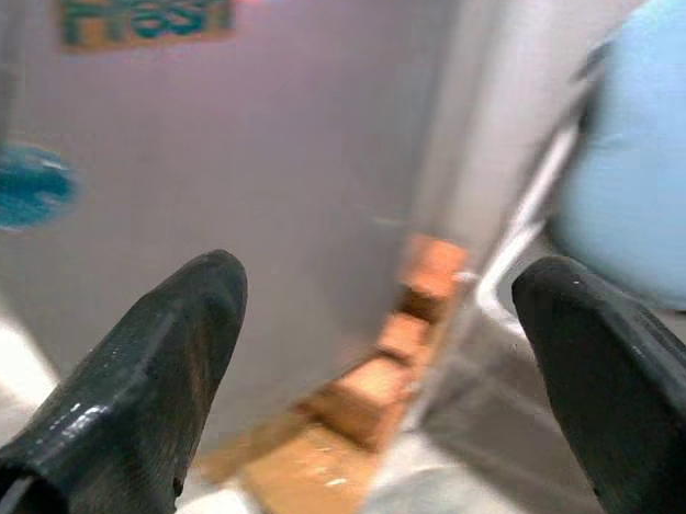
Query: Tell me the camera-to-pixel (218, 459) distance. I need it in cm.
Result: 83.6 centimetres
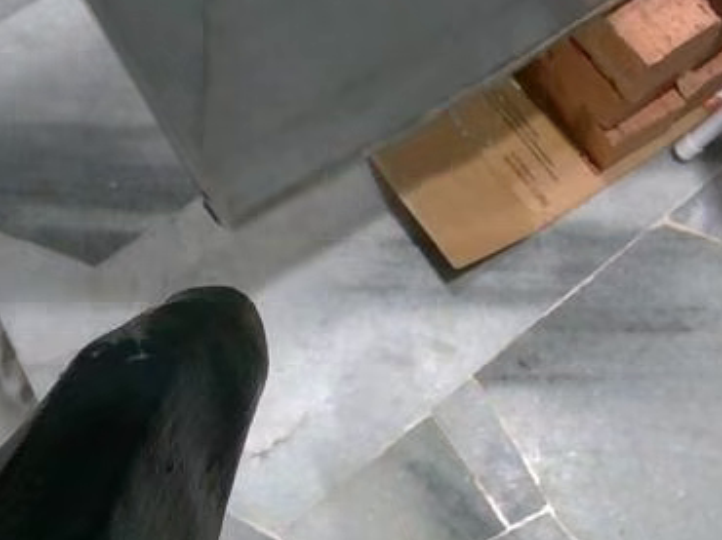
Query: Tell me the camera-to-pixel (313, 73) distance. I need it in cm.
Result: 44.8 centimetres
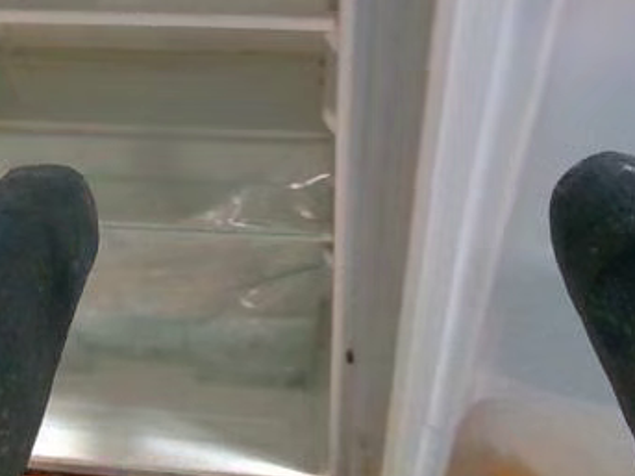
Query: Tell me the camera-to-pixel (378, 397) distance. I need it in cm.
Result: 47.3 centimetres
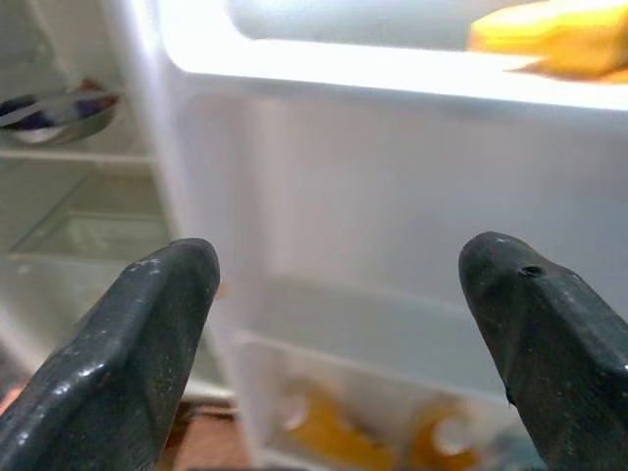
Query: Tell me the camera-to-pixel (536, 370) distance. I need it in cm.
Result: 7.1 centimetres
